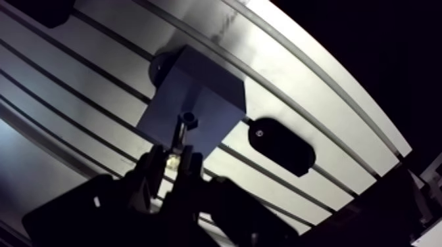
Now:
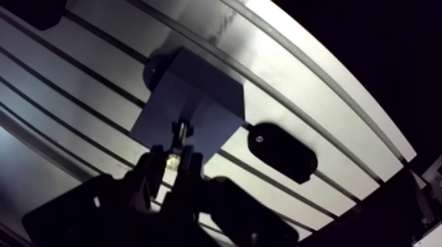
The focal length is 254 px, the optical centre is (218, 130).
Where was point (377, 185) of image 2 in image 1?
[374, 180]
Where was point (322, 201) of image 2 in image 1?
[320, 195]
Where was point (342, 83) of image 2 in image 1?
[338, 80]
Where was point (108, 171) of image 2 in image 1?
[111, 165]
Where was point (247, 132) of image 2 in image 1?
[247, 126]
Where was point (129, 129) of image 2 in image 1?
[134, 124]
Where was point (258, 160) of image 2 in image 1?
[257, 154]
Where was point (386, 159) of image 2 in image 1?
[382, 154]
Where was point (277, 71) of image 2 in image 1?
[277, 69]
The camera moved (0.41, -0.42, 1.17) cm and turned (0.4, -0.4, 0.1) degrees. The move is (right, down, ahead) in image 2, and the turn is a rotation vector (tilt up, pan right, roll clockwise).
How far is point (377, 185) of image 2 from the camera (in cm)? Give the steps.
Match in image 1: (374, 180)
Lens distortion: too large to triangulate
Depth ≈ 33.1 cm
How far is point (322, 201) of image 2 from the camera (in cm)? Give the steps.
Match in image 1: (320, 195)
Lens distortion: too large to triangulate
Depth ≈ 35.4 cm
